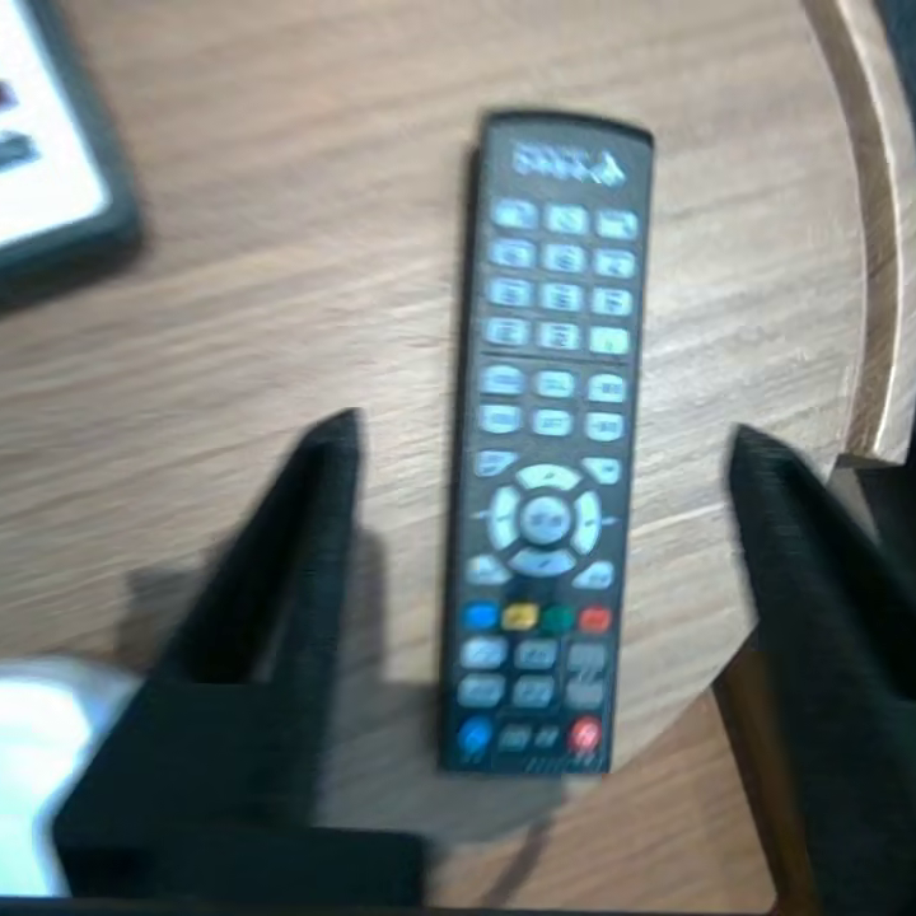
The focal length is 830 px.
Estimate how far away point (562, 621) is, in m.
0.246
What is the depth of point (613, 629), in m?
0.247
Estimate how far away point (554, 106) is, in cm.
26.0
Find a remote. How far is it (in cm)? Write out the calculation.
Position in the image: (505, 494)
Endpoints: (522, 773), (566, 113)
Apparent span = sqrt((566 - 522)^2 + (773 - 113)^2) = 661 px
Real span ≈ 20.0 cm
Depth = focal length * real span / apparent span = 830 * 20.0 / 661 = 25.1 cm
